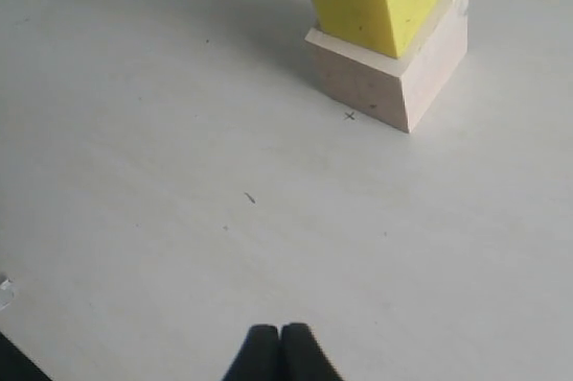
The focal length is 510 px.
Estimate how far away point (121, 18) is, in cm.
54.7
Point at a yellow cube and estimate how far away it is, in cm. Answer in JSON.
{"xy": [377, 20], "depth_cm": 31.2}
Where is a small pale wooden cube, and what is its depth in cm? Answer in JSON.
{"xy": [390, 89], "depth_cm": 35.7}
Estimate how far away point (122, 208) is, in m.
0.472
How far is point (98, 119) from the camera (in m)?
0.514
